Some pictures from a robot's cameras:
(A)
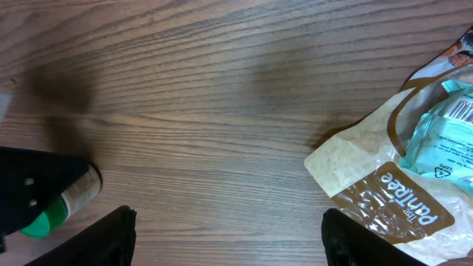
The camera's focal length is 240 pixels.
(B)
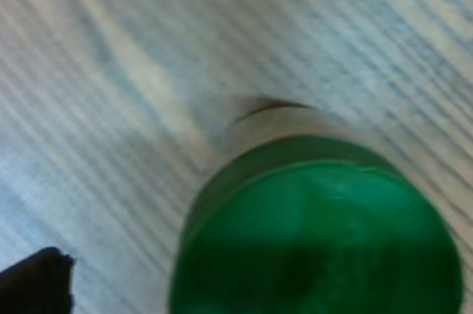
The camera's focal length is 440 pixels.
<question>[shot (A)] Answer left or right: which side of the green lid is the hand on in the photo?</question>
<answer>Right</answer>
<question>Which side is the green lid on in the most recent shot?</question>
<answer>Right</answer>
